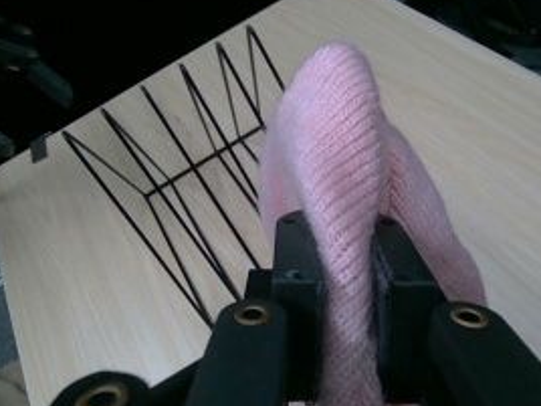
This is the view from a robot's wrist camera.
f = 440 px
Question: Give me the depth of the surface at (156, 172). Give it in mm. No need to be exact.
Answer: Approximately 517mm.

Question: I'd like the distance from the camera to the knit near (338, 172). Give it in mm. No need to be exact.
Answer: Approximately 89mm.

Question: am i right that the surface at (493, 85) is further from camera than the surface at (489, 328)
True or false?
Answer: True.

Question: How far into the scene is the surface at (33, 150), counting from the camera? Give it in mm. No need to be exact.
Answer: Approximately 600mm.

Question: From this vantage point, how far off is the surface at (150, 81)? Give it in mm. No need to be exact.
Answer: Approximately 621mm.

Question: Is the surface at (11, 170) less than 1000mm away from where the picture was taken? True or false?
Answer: True.

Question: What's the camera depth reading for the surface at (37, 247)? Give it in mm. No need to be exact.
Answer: Approximately 498mm.

